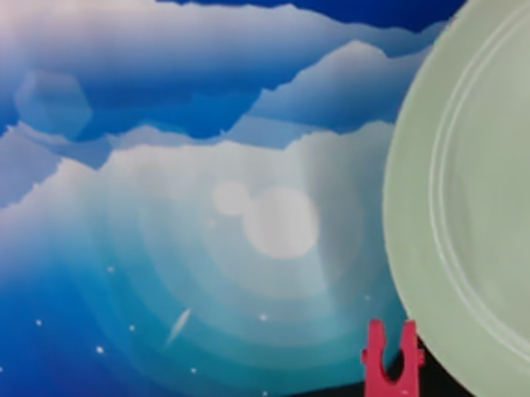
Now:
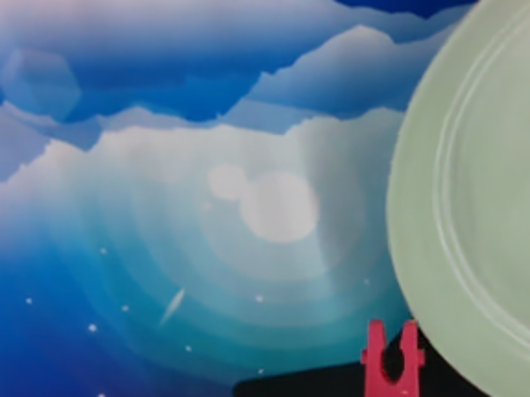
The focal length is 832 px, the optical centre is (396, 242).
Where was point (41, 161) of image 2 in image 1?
[53, 180]
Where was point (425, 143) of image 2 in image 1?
[419, 148]
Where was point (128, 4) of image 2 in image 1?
[136, 26]
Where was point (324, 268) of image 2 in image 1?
[325, 284]
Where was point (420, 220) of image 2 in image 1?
[416, 227]
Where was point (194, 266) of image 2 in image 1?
[199, 284]
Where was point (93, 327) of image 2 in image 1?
[100, 349]
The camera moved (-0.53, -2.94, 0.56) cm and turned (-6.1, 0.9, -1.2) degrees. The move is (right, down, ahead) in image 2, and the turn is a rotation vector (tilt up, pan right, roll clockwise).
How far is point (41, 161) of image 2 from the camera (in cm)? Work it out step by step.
Match in image 1: (53, 180)
Lens distortion: small
Without the rotation = (53, 180) rotated by (6.1, -0.9, 1.2) degrees = (35, 82)
Disparity in y = 82 - 161 = -79 px
Pixels from centre = 82 - 242 = -160 px
Depth = (focal length * move down - pixels from centre * move ahead) / disparity = (832 * (-2.94) - (-160) * 0.56) / (-79) = (-2446.08 - (-89.6)) / (-79) = -2356.48 / (-79) = 29.8 cm
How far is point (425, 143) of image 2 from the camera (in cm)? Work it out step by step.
Match in image 1: (419, 148)
Lens distortion: small
Without the rotation = (419, 148) rotated by (6.1, -0.9, 1.2) degrees = (409, 57)
Disparity in y = 57 - 143 = -86 px
Pixels from centre = 57 - 242 = -185 px
Depth = (focal length * move down - pixels from centre * move ahead) / disparity = (832 * (-2.94) - (-185) * 0.56) / (-86) = (-2446.08 - (-103.6)) / (-86) = -2342.48 / (-86) = 27.2 cm
